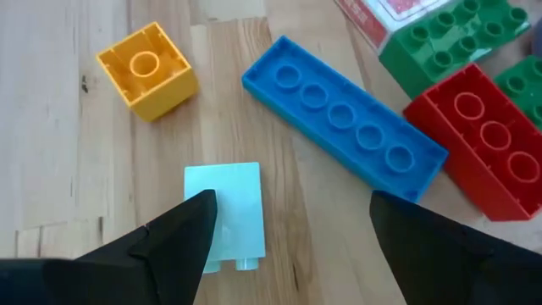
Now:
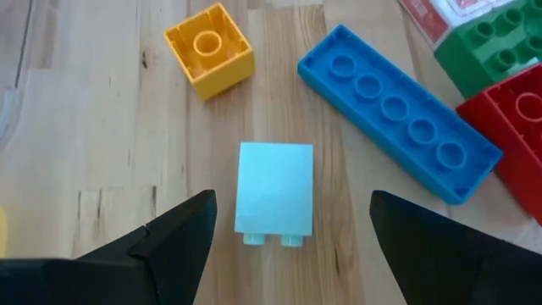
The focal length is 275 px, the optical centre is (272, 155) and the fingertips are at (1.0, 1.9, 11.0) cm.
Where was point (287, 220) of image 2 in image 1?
[240, 243]
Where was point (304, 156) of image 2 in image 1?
[252, 174]
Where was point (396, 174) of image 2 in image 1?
[349, 181]
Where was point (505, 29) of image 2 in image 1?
[438, 31]
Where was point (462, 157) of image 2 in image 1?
[411, 159]
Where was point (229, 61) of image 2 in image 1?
[167, 81]
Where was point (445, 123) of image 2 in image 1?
[392, 127]
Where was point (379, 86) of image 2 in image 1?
[325, 95]
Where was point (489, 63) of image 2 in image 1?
[428, 65]
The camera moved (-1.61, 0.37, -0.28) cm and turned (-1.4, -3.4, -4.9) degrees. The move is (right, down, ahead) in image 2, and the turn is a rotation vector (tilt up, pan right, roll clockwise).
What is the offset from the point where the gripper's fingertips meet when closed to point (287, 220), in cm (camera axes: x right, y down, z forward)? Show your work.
In image 1: (240, 243)
Lens distortion: small
With the camera's turn undone = (240, 243) rotated by (1.4, 3.4, 4.9) degrees = (250, 233)
Shift in x = 250 − 287 = -37 px
Pixels from centre = 250 − 272 = -22 px
Depth = (focal length × move right − pixels from centre × move ahead) ÷ shift = (275 × (-1.61) − (-22) × (-0.28)) ÷ (-37) = (-442.75 − 6.16) ÷ (-37) = -448.91 ÷ (-37) = 12.1 cm
Right of the camera = (x − centre x) × depth ÷ focal length = (287 − 272) × 12.1 ÷ 275 = 0.7 cm
Down from the camera = (y − centre y) × depth ÷ focal length = (220 − 155) × 12.1 ÷ 275 = 2.9 cm
From the fingertips = (right, down, depth) − fingertips = (0.7, 2.9, 12.1) − (1.0, 1.9, 11.0) = (-0.3, 1.0, 1.1) cm
Between the fingers? maybe
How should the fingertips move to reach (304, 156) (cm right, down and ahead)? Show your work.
In image 1: (252, 174)
Lens distortion: small
With the camera's turn undone = (252, 174) rotated by (1.4, 3.4, 4.9) degrees = (267, 166)
Shift in x = 267 − 304 = -37 px
Pixels from centre = 267 − 272 = -5 px
Depth = (focal length × move right − pixels from centre × move ahead) ÷ shift = (275 × (-1.61) − (-5) × (-0.28)) ÷ (-37) = (-442.75 − 1.4) ÷ (-37) = -444.15 ÷ (-37) = 12.0 cm
Right of the camera = (x − centre x) × depth ÷ focal length = (304 − 272) × 12.0 ÷ 275 = 1.4 cm
Down from the camera = (y − centre y) × depth ÷ focal length = (156 − 155) × 12.0 ÷ 275 = 0.0 cm
From the fingertips = (right, down, depth) − fingertips = (1.4, 0.0, 12.0) − (1.0, 1.9, 11.0) = (0.4, -1.9, 1.0) cm
Between the fingers? no
